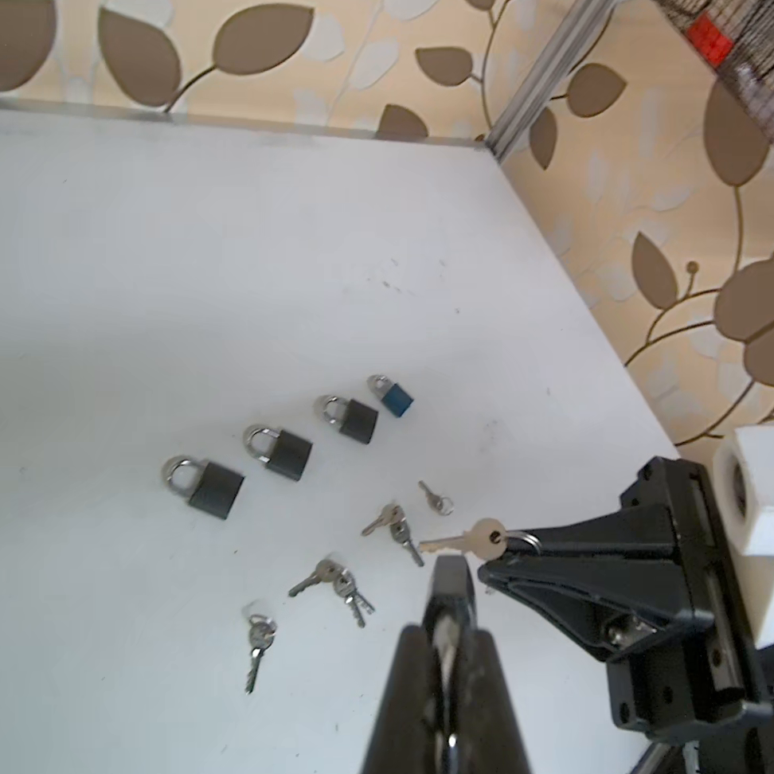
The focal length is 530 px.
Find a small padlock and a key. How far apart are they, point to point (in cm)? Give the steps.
Small padlock: pixel (284, 460), depth: about 42.4 cm
Key: pixel (263, 629), depth: about 36.6 cm
Difference across the image: about 9.8 cm
Depth difference = 42.4 - 36.6 = 5.8 cm
Straight-line distance = sqrt(difference across the image^2 + depth difference^2) = sqrt(9.8^2 + 5.8^2) = 11.4 cm
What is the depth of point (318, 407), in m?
0.47
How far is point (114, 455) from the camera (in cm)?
37.4
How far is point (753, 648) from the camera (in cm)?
20.5
